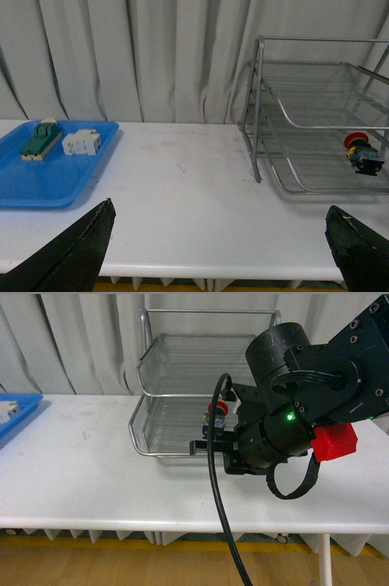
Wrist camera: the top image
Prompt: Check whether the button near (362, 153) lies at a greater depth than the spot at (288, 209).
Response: no

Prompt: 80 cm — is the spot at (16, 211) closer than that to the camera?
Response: yes

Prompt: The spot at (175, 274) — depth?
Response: 35.6 cm

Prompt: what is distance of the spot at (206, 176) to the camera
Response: 54.7 cm

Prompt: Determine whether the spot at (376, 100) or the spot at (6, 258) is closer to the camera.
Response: the spot at (6, 258)

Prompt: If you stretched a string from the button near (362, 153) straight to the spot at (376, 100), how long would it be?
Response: 34.3 cm

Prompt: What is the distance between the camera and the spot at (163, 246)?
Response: 39.2 cm

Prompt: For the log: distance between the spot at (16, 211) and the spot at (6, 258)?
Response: 10.4 cm

